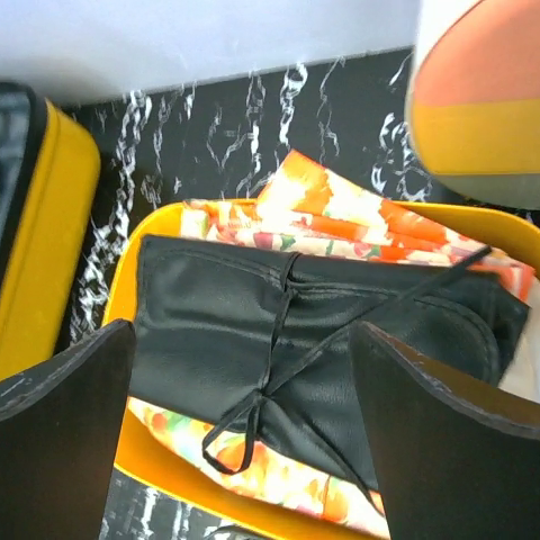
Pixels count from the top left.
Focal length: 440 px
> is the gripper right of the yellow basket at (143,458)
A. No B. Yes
B
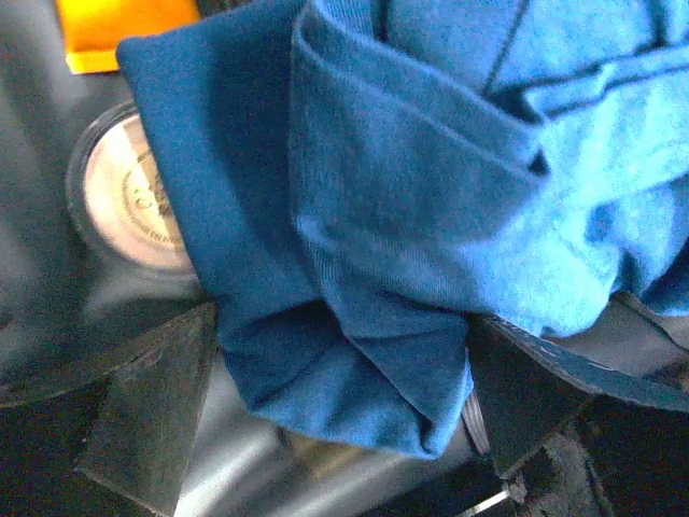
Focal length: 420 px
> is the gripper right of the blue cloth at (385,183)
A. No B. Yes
A
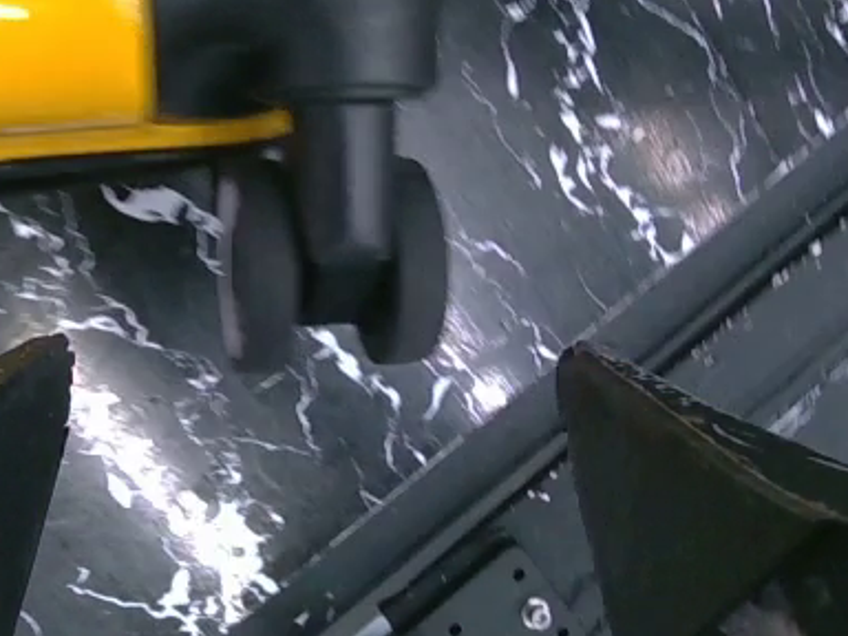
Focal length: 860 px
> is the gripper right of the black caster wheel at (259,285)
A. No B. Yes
B
